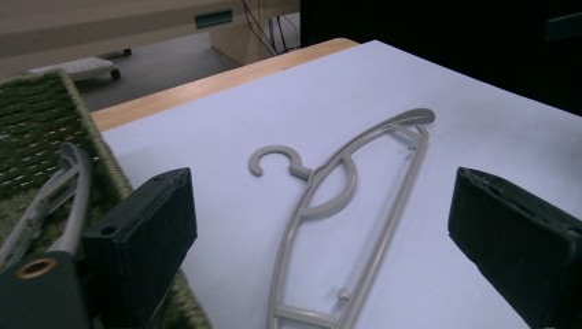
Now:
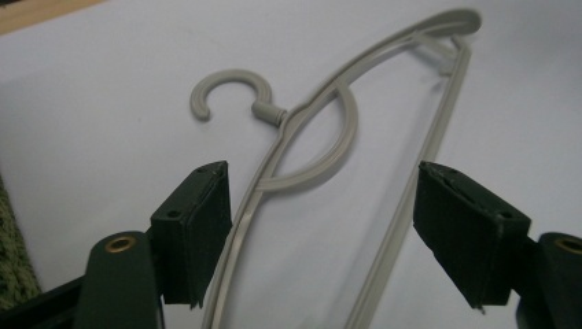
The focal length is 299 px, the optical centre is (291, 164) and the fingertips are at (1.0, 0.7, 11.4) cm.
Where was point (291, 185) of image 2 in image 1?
[318, 212]
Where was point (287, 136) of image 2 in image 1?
[313, 184]
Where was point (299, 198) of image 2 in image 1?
[322, 221]
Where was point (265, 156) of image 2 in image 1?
[300, 196]
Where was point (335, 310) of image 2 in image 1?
[348, 283]
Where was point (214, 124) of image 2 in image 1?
[265, 178]
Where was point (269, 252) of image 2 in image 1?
[306, 252]
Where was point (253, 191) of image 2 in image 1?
[294, 215]
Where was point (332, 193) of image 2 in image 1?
[343, 219]
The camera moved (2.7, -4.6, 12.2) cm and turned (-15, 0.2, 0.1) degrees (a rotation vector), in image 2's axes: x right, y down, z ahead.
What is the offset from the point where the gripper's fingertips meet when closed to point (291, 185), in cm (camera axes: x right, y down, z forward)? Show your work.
Match in image 1: (318, 212)
Lens distortion: small
Corrected for the turn = (318, 212) rotated by (15, -0.2, -0.1) degrees = (317, 133)
Shift in y = 133 − 185 = -52 px
Pixels from centre = 133 − 164 = -31 px
Depth = (focal length × move down − pixels from centre × move ahead) ÷ shift = (299 × (-4.6) − (-31) × 12.2) ÷ (-52) = (-1375.4 − (-378.2)) ÷ (-52) = -997.2 ÷ (-52) = 19.2 cm
Right of the camera = (x − centre x) × depth ÷ focal length = (291 − 291) × 19.2 ÷ 299 = 0.0 cm
Down from the camera = (y − centre y) × depth ÷ focal length = (185 − 164) × 19.2 ÷ 299 = 1.3 cm
Offset = (right, down, depth) − fingertips = (0.0, 1.3, 19.2) − (1.0, 0.7, 11.4) = (-1.0, 0.6, 7.8) cm
Between the fingers? no
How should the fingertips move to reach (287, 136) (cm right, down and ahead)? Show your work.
Match in image 1: (313, 184)
Lens distortion: small
Corrected for the turn = (313, 184) rotated by (15, -0.2, -0.1) degrees = (312, 105)
Shift in y = 105 − 136 = -31 px
Pixels from centre = 105 − 164 = -59 px
Depth = (focal length × move down − pixels from centre × move ahead) ÷ shift = (299 × (-4.6) − (-59) × 12.2) ÷ (-31) = (-1375.4 − (-719.8)) ÷ (-31) = -655.6 ÷ (-31) = 21.1 cm
Right of the camera = (x − centre x) × depth ÷ focal length = (287 − 291) × 21.1 ÷ 299 = -0.3 cm
Down from the camera = (y − centre y) × depth ÷ focal length = (136 − 164) × 21.1 ÷ 299 = -2.0 cm
Offset = (right, down, depth) − fingertips = (-0.3, -2.0, 21.1) − (1.0, 0.7, 11.4) = (-1.3, -2.7, 9.7) cm
Between the fingers? no
